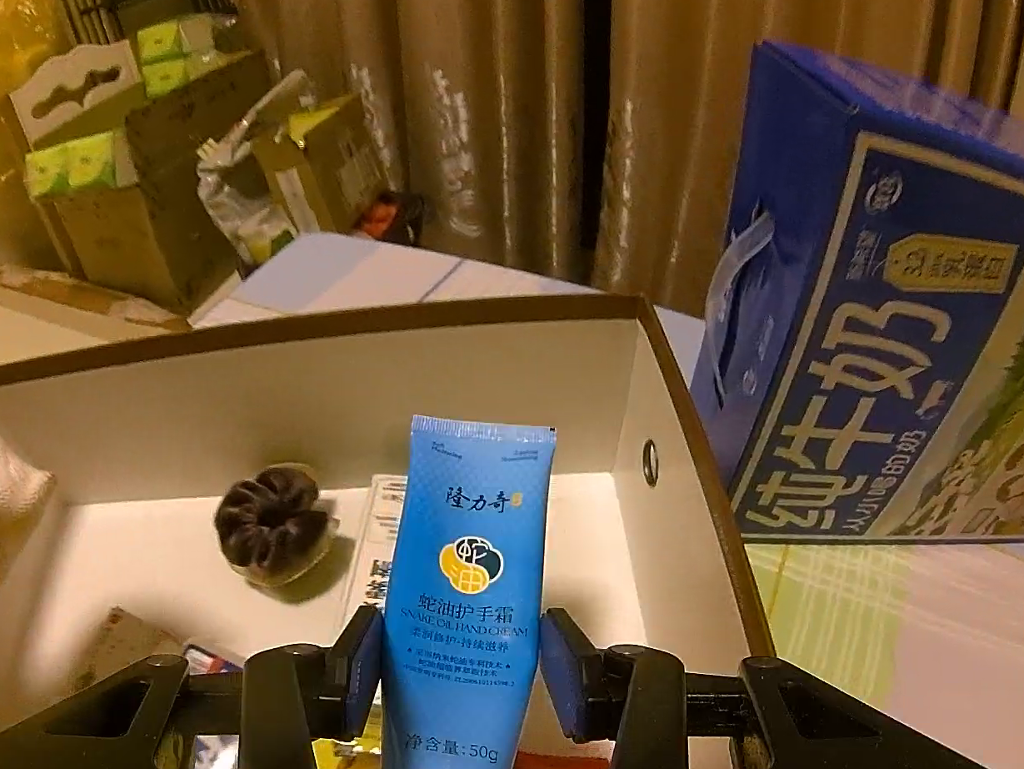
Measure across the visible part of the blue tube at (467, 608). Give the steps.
True size ≈ 3.2 cm
Edges: (386, 602), (538, 615)
Size in the image = sqrt((538 - 386)^2 + (615 - 602)^2) = 153 px
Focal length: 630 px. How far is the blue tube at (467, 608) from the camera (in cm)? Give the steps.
Depth = focal length * true size / size in the image = 630 * 3.2 / 153 = 13.2 cm
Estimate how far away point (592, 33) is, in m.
0.99
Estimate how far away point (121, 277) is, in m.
1.00
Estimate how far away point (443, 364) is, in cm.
26.5
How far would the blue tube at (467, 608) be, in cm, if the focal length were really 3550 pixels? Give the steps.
Depth = focal length * true size / size in the image = 3550 * 3.2 / 153 = 74.2 cm
